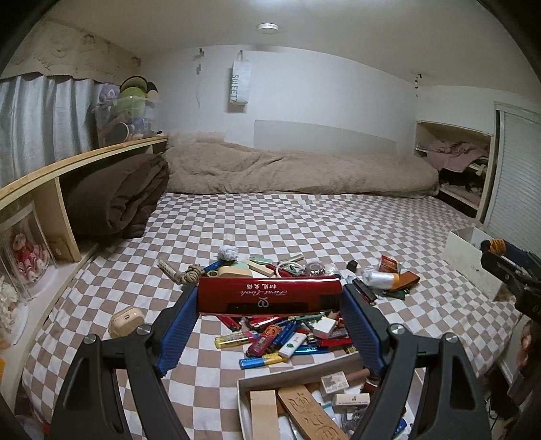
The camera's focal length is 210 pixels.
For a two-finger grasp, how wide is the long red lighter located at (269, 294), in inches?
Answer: 0.7 in
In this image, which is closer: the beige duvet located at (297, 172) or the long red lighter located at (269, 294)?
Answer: The long red lighter
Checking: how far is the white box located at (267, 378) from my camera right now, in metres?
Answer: 0.221 m
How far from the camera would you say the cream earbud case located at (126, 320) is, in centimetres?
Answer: 28.2 cm
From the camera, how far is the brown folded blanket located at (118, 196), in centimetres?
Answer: 47.0 cm
